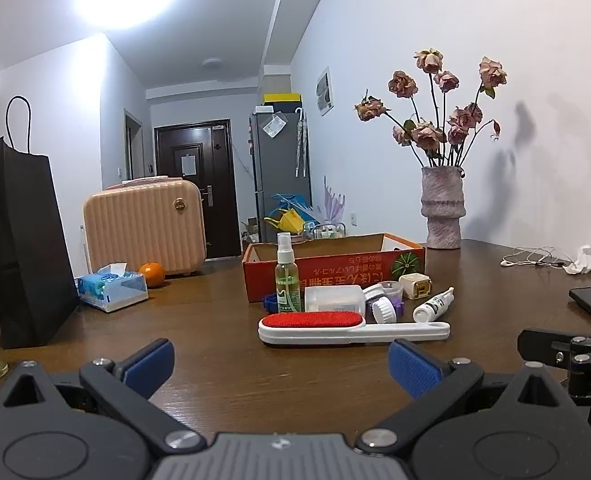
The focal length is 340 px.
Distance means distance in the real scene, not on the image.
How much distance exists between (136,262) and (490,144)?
3.547 feet

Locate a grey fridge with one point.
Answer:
(279,160)

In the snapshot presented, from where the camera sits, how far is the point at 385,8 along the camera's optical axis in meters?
1.36

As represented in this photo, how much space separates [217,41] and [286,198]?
78.63 inches

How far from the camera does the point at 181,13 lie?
246.6 cm

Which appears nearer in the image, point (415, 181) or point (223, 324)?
point (223, 324)

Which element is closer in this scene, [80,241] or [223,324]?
[223,324]

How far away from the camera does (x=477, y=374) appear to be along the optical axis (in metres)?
0.08

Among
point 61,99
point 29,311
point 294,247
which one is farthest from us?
point 61,99

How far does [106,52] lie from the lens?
254.8 centimetres

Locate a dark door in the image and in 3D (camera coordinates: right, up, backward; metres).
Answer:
[221, 173], at (-1.108, 1.002, -4.916)

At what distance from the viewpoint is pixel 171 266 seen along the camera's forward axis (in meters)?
0.78

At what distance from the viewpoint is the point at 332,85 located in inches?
93.81

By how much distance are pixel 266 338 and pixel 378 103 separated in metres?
0.62

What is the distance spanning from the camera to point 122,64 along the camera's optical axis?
3077 mm

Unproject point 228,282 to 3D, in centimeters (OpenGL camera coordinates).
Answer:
(-14.3, -9.1, -71.0)

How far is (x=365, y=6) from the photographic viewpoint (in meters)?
1.56

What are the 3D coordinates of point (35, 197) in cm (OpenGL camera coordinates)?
(-45.7, 8.3, -46.2)

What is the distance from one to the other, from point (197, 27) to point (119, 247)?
3049mm

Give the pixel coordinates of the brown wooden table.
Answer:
[203, 318]
